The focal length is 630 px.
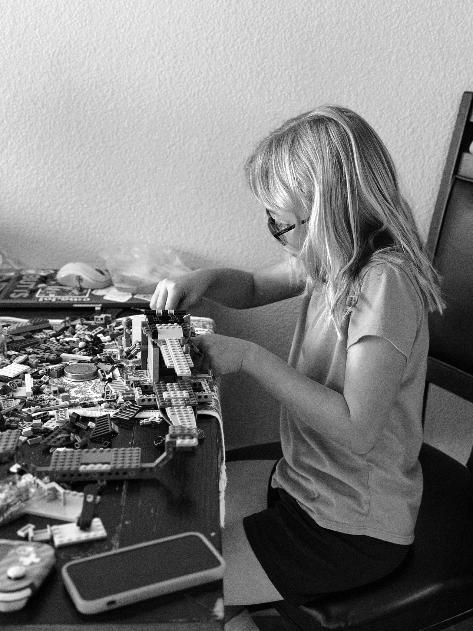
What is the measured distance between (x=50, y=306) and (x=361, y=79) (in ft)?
2.79

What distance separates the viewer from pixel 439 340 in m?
1.36

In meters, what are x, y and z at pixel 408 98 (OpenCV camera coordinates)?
(0.39, -0.50, 1.45)

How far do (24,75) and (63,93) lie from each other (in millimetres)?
89

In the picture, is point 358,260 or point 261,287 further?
point 261,287

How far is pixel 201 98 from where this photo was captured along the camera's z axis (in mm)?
1434

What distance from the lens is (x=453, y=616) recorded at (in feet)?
3.07

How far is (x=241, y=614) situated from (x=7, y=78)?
122 cm

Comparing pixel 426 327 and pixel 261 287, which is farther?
pixel 261 287

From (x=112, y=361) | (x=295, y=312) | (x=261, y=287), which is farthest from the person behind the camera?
(x=295, y=312)

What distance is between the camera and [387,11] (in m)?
1.39

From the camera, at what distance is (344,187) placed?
89 centimetres

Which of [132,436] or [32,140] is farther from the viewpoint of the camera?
[32,140]

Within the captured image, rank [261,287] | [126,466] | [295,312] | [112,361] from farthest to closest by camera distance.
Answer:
[295,312]
[261,287]
[112,361]
[126,466]

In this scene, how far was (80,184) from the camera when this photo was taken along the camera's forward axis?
148cm

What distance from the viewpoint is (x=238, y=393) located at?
5.59ft

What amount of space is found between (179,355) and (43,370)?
0.24m

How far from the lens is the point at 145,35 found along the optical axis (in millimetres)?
1372

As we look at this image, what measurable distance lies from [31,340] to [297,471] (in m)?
0.50

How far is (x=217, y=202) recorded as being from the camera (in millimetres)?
1526

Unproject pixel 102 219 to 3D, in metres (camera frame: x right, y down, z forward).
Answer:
(-0.32, -0.23, 1.51)

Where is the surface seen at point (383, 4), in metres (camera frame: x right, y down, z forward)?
(0.32, -0.68, 1.38)

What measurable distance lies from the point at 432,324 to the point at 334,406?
0.60 m
